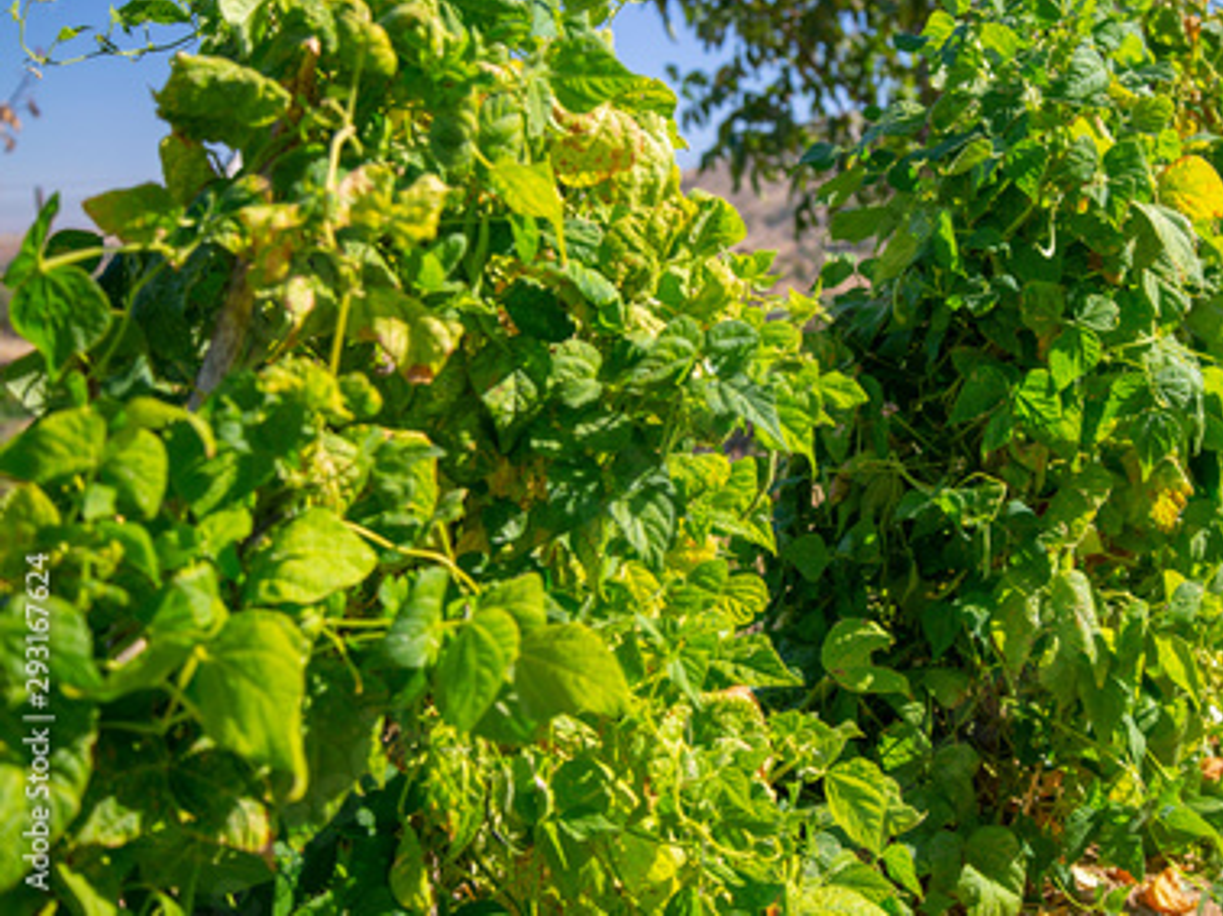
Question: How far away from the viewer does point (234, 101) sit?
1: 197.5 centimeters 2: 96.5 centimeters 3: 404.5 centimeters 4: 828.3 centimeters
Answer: 2: 96.5 centimeters

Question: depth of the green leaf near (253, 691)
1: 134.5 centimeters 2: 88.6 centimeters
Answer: 2: 88.6 centimeters

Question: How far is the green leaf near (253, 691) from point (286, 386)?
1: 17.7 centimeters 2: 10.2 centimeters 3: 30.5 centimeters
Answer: 1: 17.7 centimeters

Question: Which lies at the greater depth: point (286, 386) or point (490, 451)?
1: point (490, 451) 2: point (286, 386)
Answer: 1: point (490, 451)

